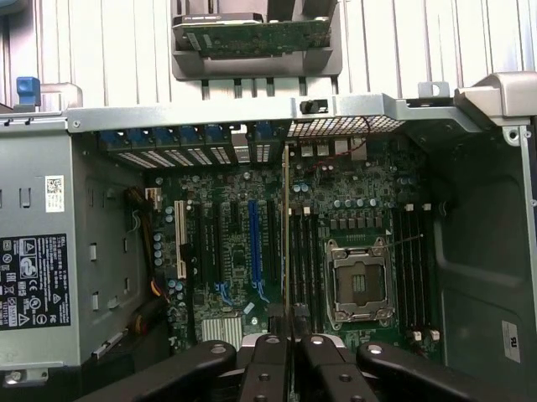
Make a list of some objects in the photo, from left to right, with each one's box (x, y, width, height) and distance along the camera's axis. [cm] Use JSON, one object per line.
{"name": "green expansion card", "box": [150, 140, 291, 221], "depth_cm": 37.7}
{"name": "gray plastic holder", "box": [169, 0, 173, 80], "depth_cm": 38.6}

